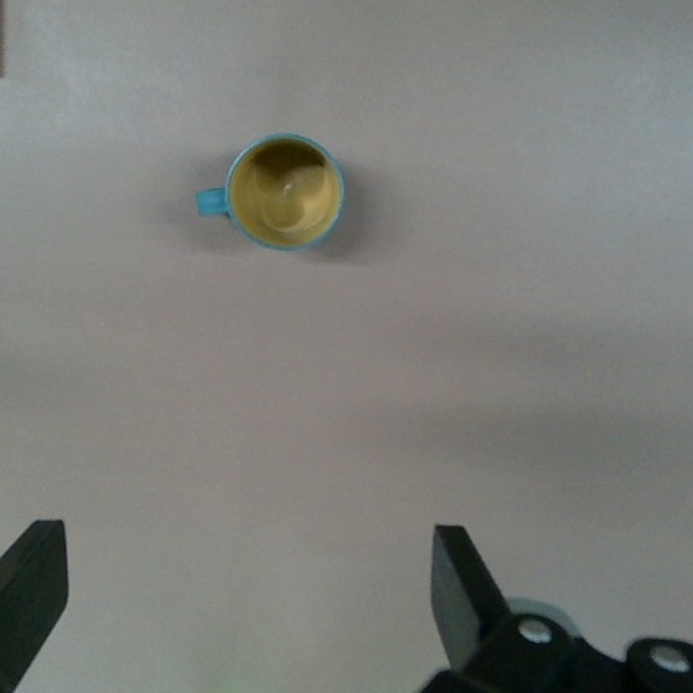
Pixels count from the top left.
What advance is still needed to bring the fingertips level with the cup?
1. 3.7 in 2. 29.9 in 3. 14.8 in 4. 7.4 in

3. 14.8 in

For the fingers to point straight at the cup, how much horizontal and vertical travel is needed?
1. right by 0.1 in / up by 4.5 in 2. right by 0.1 in / down by 4.5 in

1. right by 0.1 in / up by 4.5 in

